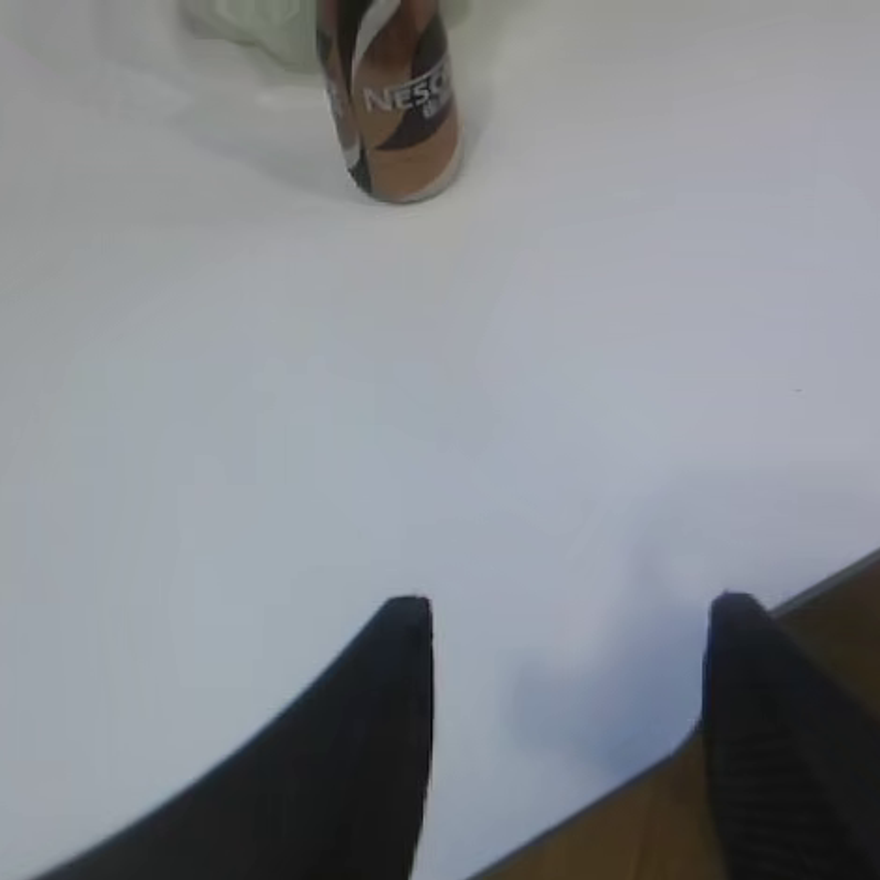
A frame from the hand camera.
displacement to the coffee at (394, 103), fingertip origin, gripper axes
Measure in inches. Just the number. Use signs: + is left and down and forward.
(+2.9, -2.2, +12.9)
